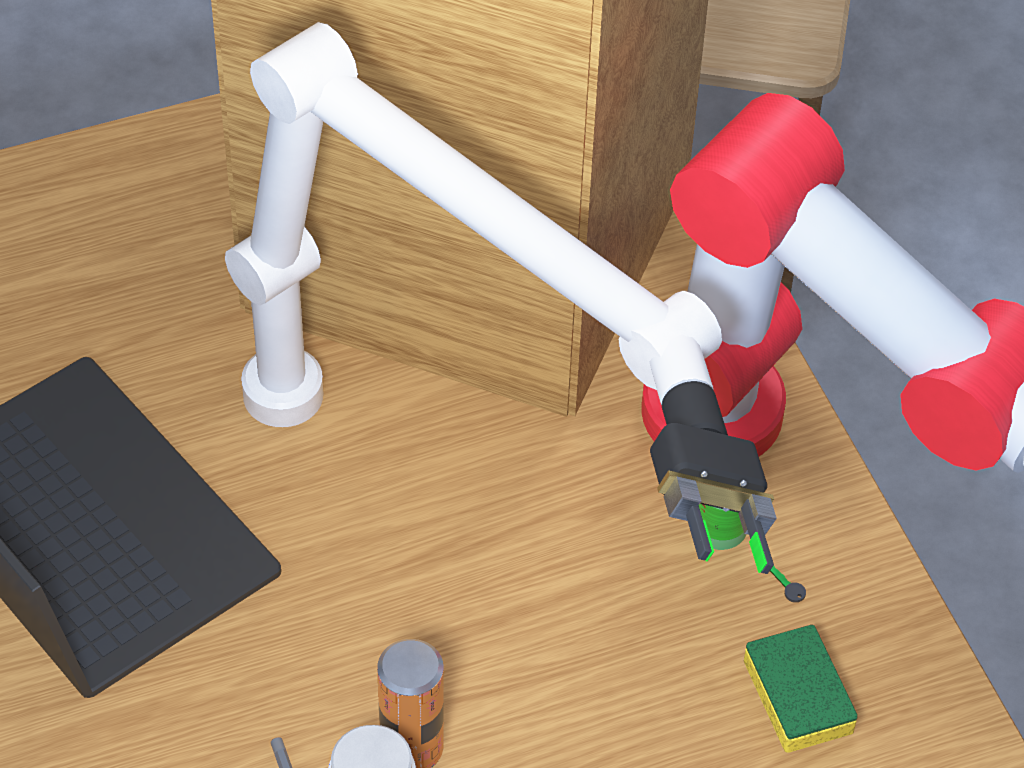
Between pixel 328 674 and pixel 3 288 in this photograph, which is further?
pixel 3 288

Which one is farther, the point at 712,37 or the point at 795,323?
the point at 712,37

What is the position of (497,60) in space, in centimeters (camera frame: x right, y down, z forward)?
(-1.2, -25.9, 210.9)

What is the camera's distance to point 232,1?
7.138 feet

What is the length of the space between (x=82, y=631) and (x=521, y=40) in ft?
2.10

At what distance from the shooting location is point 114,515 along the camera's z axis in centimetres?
234.0

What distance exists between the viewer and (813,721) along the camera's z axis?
2207 mm

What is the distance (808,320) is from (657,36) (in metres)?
1.30

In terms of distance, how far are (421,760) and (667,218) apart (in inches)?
25.79

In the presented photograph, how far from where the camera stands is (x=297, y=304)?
2.32 m

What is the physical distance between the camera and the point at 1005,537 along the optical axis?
3300mm

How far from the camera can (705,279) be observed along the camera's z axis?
2245mm

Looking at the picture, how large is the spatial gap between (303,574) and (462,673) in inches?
6.80

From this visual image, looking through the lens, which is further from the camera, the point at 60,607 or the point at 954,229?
the point at 954,229

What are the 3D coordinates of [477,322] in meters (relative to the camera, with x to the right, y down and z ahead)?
(-0.031, -0.055, 2.378)

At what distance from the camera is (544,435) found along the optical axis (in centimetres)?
242.1

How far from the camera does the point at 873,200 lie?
3643 mm
